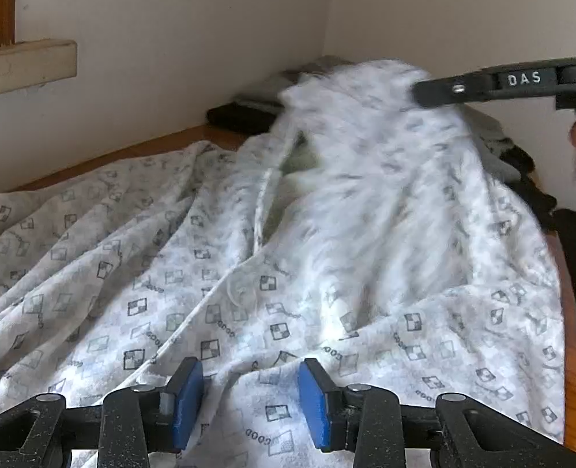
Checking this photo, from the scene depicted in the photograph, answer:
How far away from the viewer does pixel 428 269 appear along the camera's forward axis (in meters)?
0.238

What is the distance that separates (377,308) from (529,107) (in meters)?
0.587

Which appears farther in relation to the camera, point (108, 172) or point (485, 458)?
point (108, 172)

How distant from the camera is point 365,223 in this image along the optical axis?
0.256m

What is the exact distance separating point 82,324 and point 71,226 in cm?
8.3

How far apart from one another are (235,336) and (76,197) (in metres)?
0.151

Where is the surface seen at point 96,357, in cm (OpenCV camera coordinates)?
(-7.7, 4.9, 15.7)

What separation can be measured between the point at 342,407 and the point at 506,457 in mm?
49

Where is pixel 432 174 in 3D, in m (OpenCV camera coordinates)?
(0.091, -0.038, 0.261)

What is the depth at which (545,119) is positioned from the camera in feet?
1.997

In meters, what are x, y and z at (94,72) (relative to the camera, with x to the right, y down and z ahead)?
(-0.159, -0.138, 0.322)

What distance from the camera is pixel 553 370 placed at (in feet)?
0.584

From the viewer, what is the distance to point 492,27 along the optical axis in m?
0.593

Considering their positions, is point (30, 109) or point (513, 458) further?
point (30, 109)

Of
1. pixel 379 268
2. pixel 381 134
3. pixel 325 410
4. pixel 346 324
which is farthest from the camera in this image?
pixel 381 134

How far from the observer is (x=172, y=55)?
0.401m

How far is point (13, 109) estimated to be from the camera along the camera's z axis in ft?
0.862

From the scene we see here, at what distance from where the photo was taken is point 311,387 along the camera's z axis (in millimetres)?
125

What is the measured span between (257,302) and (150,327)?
5.5cm

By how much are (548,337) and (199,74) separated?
416mm

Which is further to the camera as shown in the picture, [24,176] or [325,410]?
[24,176]

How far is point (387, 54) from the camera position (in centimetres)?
69.0

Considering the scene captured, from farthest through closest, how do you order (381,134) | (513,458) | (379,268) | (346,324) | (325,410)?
(381,134) → (379,268) → (346,324) → (325,410) → (513,458)
